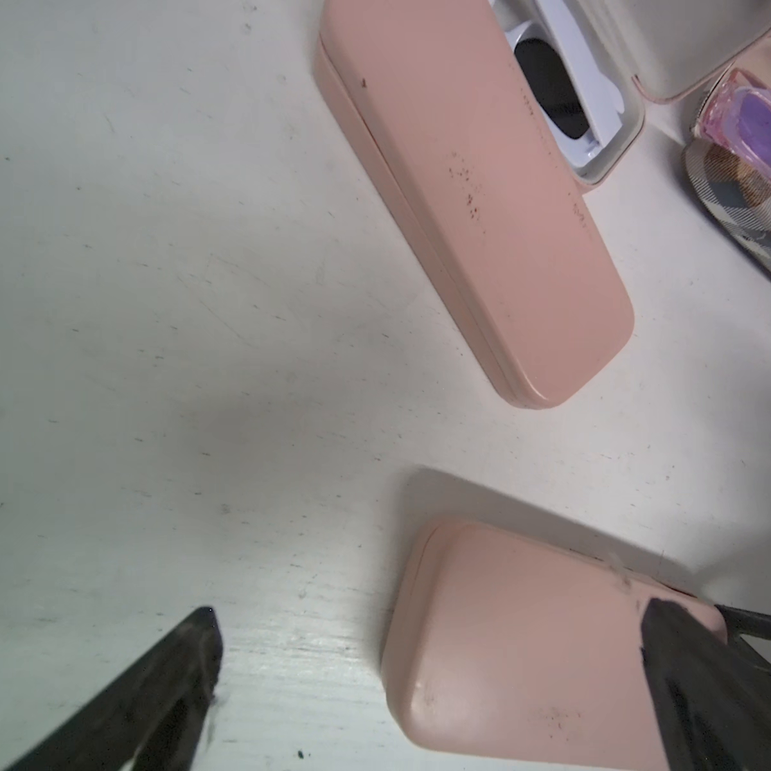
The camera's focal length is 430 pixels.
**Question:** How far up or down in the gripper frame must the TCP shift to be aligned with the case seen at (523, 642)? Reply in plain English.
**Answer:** Around 6.5 centimetres down, I think.

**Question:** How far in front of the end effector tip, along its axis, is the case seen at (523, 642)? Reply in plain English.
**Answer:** Approx. 3.9 centimetres.

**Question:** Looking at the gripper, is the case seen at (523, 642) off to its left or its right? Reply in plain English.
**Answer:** Confirmed: right.

